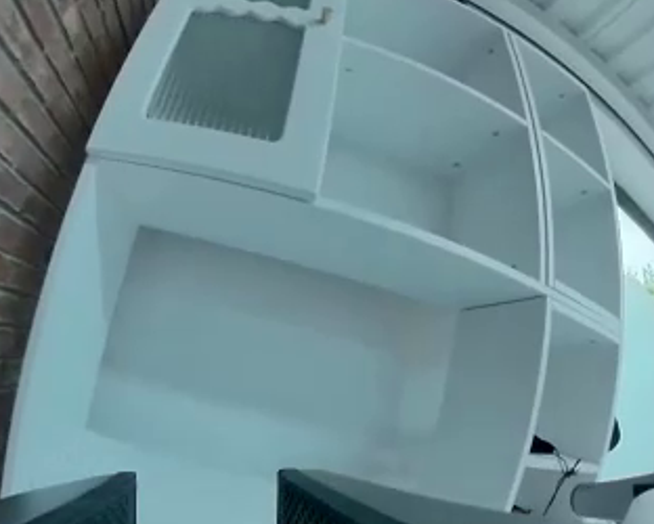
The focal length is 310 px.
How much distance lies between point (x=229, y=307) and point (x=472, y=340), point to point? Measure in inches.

19.4 in

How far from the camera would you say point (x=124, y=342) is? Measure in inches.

21.5 in

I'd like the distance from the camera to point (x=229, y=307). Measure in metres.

0.645 m

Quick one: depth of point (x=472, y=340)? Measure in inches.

24.9 in

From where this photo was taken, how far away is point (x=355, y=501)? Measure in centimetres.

6.6 cm

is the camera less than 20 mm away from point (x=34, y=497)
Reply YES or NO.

NO

